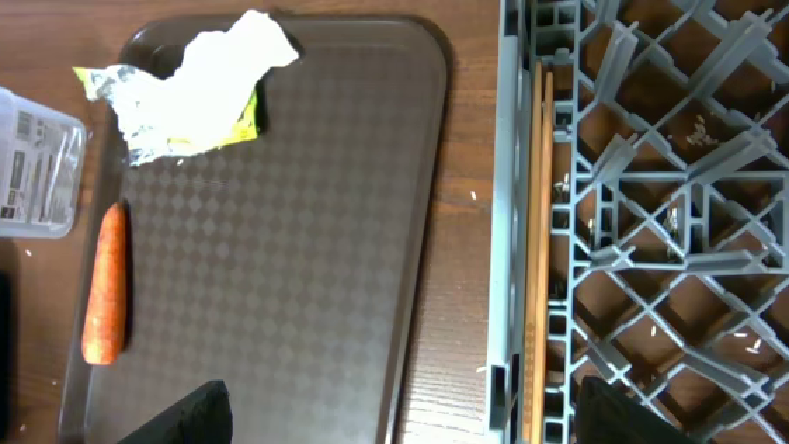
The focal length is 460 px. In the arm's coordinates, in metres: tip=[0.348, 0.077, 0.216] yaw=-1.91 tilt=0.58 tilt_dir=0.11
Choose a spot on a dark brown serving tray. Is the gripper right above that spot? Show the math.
Dark brown serving tray: at (278, 224)
Spot straight below the gripper: (496, 330)
Offset right in the image ≈ -0.169 m
Offset up in the image ≈ 0.078 m
Image right, in the arm's axes = (cos(yaw), sin(yaw)) = (cos(-1.91), sin(-1.91)) = (-0.333, -0.943)
Image up, in the arm's axes = (-sin(yaw), cos(yaw)) = (0.943, -0.333)
Move = offset right × image right + offset up × image up = -0.169 × (-0.333, -0.943) + 0.078 × (0.943, -0.333) = (0.130, 0.133) m
Target = tip + move = (0.348, 0.077) + (0.130, 0.133) = (0.478, 0.210) m
Length of the move = √(0.130² + 0.133²) = 0.186 m
Lined up (within 0.02 m)? 0.186 ≥ 0.02, so no
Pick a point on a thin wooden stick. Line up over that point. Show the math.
Thin wooden stick: at (531, 309)
Spot straight below the gripper: (496, 330)
Offset right in the image ≈ 0.023 m
Offset up in the image ≈ 0.015 m
Image right, in the arm's axes = (cos(yaw), sin(yaw)) = (cos(-1.91), sin(-1.91)) = (-0.333, -0.943)
Image up, in the arm's axes = (-sin(yaw), cos(yaw)) = (0.943, -0.333)
Move = offset right × image right + offset up × image up = 0.023 × (-0.333, -0.943) + 0.015 × (0.943, -0.333) = (0.006, -0.027) m
Target = tip + move = (0.348, 0.077) + (0.006, -0.027) = (0.354, 0.050) m
Length of the move = √(0.006² + (-0.027)²) = 0.028 m
Lined up to begin with (within 0.02 m)? 0.028 ≥ 0.02, so no
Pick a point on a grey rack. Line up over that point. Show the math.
Grey rack: at (546, 28)
Spot straight below the gripper: (496, 330)
Offset right in the image ≈ 0.037 m
Offset up in the image ≈ 0.196 m
Image right, in the arm's axes = (cos(yaw), sin(yaw)) = (cos(-1.91), sin(-1.91)) = (-0.333, -0.943)
Image up, in the arm's axes = (-sin(yaw), cos(yaw)) = (0.943, -0.333)
Move = offset right × image right + offset up × image up = 0.037 × (-0.333, -0.943) + 0.196 × (0.943, -0.333) = (0.173, -0.100) m
Target = tip + move = (0.348, 0.077) + (0.173, -0.100) = (0.521, -0.023) m
Length of the move = √(0.173² + (-0.100)²) = 0.200 m
Lined up to begin with (within 0.02 m)? 0.200 ≥ 0.02, so no
